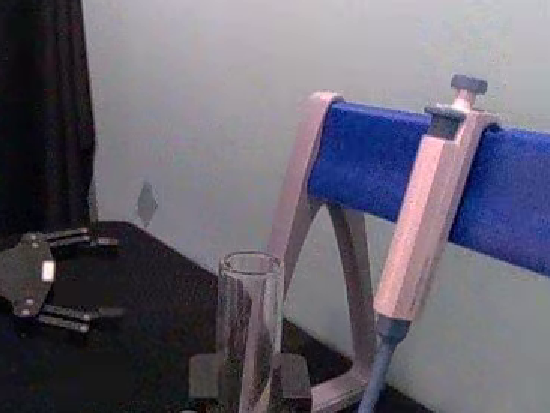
**Question:** what is the distance from camera to point [322, 359] minus the distance to point [469, 328]
**Answer:** Roughly 10.1 cm.

**Question:** Give the 3D distance separating point [505, 361] and point [418, 167].
**Answer:** Roughly 22.9 cm.

**Question:** How far is point [505, 361] from where the picture was taken?
**Answer:** Roughly 47.5 cm.

**Question:** Can you tell me which is farther away, point [418, 167] or point [323, 400]?
**Answer:** Point [323, 400].

**Question:** Point [426, 192] and point [407, 395]: which is further from the camera?
**Answer:** Point [407, 395].

**Question:** How far from point [323, 400] is point [407, 395]?
**Answer:** Roughly 8.9 cm.

**Question:** What is the distance between point [469, 328] and point [322, 359], measured point to point?
**Answer:** Roughly 15.9 cm.

